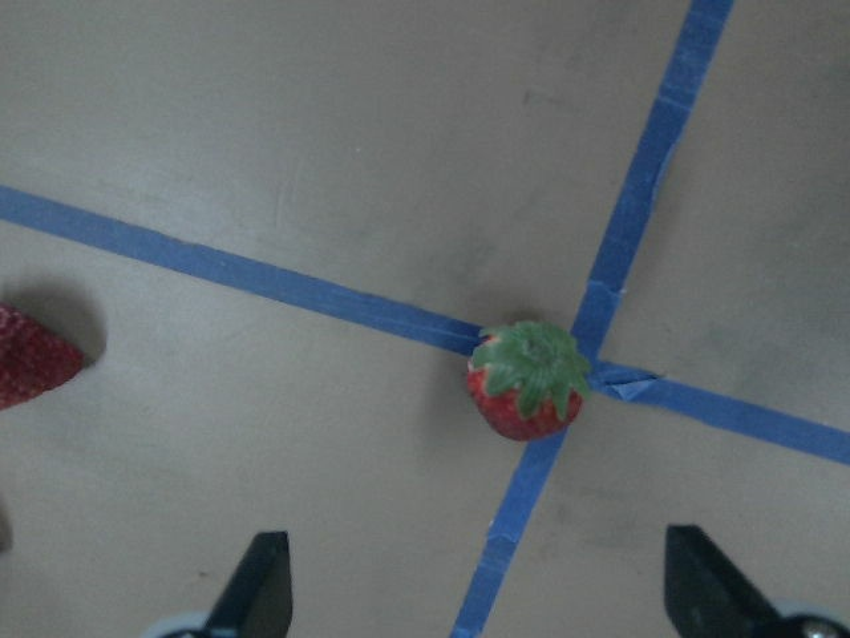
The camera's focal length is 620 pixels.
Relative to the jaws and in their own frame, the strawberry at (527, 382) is 13 mm right, 43 mm up and 4 mm back.
